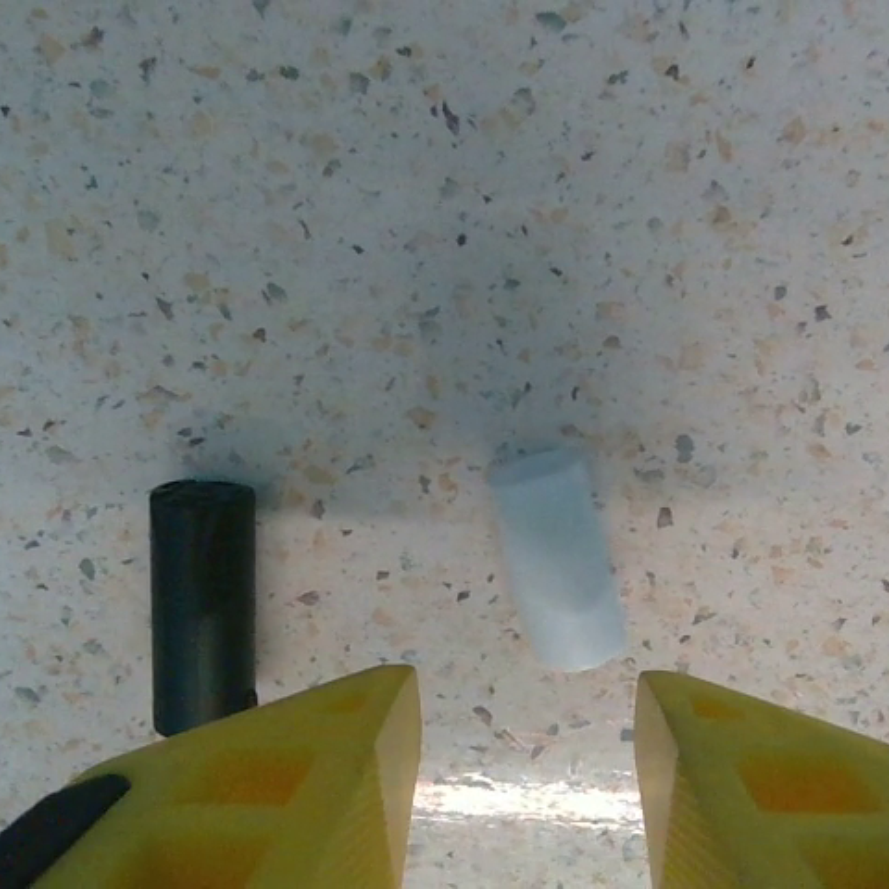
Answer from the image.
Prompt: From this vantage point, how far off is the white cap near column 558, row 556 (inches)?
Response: Around 4.6 in.

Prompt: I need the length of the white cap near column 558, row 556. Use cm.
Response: It measures roughly 3.8 cm.

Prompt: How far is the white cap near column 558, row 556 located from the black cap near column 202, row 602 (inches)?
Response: About 2.2 in apart.

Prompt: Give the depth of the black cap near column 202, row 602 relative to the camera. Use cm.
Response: 10.7 cm.

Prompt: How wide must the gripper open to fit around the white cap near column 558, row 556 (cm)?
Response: Looks like 1.6 cm.

